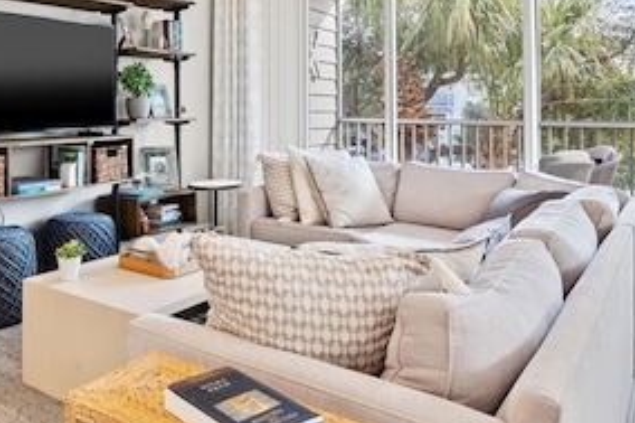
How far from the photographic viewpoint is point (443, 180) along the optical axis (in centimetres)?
370

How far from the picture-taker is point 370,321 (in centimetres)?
131

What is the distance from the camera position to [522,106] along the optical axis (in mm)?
4128

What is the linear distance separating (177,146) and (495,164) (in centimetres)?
225

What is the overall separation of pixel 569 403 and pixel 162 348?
782 millimetres

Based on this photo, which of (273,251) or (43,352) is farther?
(43,352)

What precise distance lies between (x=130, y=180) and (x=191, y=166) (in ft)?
2.95

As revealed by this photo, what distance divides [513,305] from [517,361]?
101mm

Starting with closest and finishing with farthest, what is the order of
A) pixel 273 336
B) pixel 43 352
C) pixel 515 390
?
pixel 515 390
pixel 273 336
pixel 43 352

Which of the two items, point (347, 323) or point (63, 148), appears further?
point (63, 148)

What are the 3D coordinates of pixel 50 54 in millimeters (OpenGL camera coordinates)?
(-1513, 879, -3168)

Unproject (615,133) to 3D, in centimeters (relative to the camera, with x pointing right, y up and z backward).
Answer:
(187, 56, -447)

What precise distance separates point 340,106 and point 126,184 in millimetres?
1801

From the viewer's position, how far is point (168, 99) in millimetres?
4344

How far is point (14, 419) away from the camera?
2.04 meters

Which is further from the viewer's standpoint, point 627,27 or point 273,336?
point 627,27

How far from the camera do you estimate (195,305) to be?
2244mm

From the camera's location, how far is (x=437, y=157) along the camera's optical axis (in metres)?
4.84

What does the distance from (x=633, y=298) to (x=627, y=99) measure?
2.16 metres

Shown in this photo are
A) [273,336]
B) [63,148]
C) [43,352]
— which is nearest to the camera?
[273,336]

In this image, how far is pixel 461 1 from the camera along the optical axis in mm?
4272

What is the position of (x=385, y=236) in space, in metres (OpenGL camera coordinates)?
(0.32, -0.10, -3.38)

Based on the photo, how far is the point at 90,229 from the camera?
10.8ft
